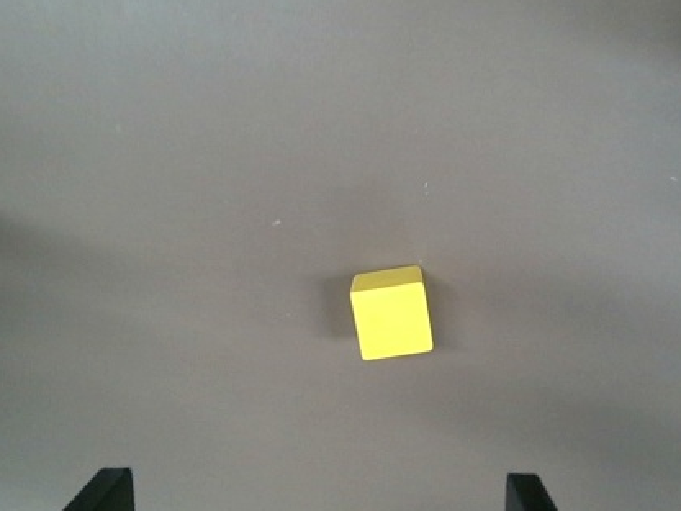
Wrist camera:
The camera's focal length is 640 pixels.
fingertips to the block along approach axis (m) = 0.265
